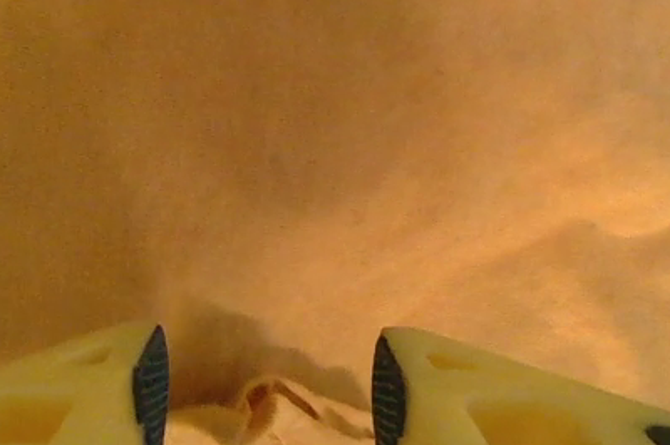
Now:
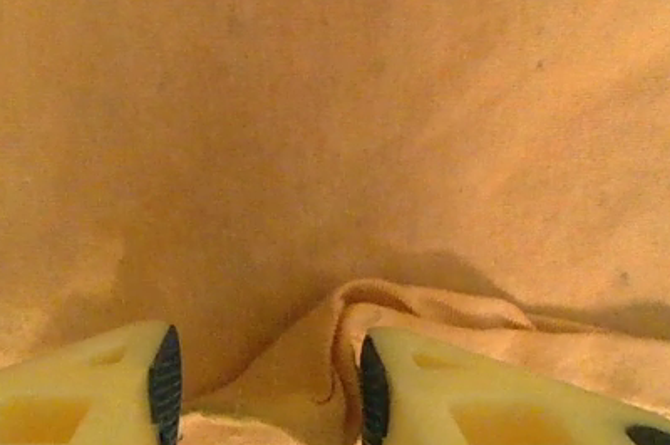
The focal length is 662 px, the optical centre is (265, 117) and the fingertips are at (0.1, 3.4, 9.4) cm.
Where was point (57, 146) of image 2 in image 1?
[62, 213]
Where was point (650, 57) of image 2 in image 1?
[517, 248]
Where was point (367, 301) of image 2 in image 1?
[283, 395]
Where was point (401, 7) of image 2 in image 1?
[386, 176]
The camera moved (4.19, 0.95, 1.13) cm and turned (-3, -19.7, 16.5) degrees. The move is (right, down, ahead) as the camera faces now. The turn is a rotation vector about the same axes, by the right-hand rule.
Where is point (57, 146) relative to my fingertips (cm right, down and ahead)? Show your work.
In image 1: (62, 213)
Lens distortion: small
With the camera's turn undone = (62, 213) rotated by (3, 19.7, -16.5) degrees = (322, 194)
Parallax in x = 322 − 57 = 265 px
Pixels from centre = 322 − 265 = 57 px
Depth = (focal length × move right − pixels from centre × move ahead) / parallax = (662 × 4.19 − 57 × 1.13) / 265 = (2773.78 − 64.41) / 265 = 2709.37 / 265 = 10.2 cm
Right of the camera = (x − centre x) × depth / focal length = (57 − 265) × 10.2 / 662 = -3.2 cm
Down from the camera = (y − centre y) × depth / focal length = (146 − 117) × 10.2 / 662 = 0.4 cm
Offset = (right, down, depth) − fingertips = (-3.2, 0.4, 10.2) − (0.1, 3.4, 9.4) = (-3.3, -3.0, 0.8) cm
Would closing now pinch that exact spot? no
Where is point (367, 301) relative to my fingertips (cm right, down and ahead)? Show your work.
In image 1: (283, 395)
Lens distortion: small
With the camera's turn undone = (283, 395) rotated by (3, 19.7, -16.5) degrees = (599, 327)
Parallax in x = 599 − 367 = 232 px
Pixels from centre = 599 − 265 = 334 px
Depth = (focal length × move right − pixels from centre × move ahead) / parallax = (662 × 4.19 − 334 × 1.13) / 232 = (2773.78 − 377.42) / 232 = 2396.36 / 232 = 10.3 cm
Right of the camera = (x − centre x) × depth / focal length = (367 − 265) × 10.3 / 662 = 1.6 cm
Down from the camera = (y − centre y) × depth / focal length = (301 − 117) × 10.3 / 662 = 2.9 cm
Offset = (right, down, depth) − fingertips = (1.6, 2.9, 10.3) − (0.1, 3.4, 9.4) = (1.5, -0.5, 0.9) cm
Would closing now pinch that exact spot? maybe
